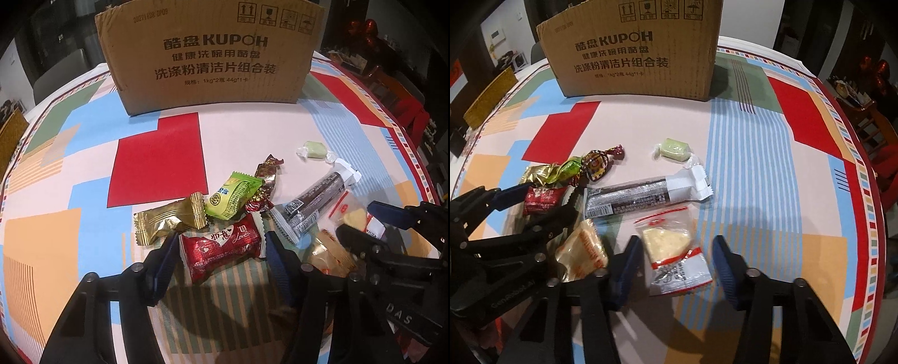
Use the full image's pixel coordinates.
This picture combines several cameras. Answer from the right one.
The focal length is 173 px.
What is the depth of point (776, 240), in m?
0.122
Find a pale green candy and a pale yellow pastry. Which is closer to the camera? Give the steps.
Pale green candy: at (674, 147), depth ≈ 14.9 cm
Pale yellow pastry: at (671, 247), depth ≈ 11.4 cm
Comparison: 11.4 < 14.9
Answer: pale yellow pastry
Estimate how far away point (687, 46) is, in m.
0.124
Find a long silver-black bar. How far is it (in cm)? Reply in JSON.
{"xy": [643, 196], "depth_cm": 12.2}
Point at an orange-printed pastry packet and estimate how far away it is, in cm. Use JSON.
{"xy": [584, 249], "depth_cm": 9.5}
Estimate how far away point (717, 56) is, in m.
0.273
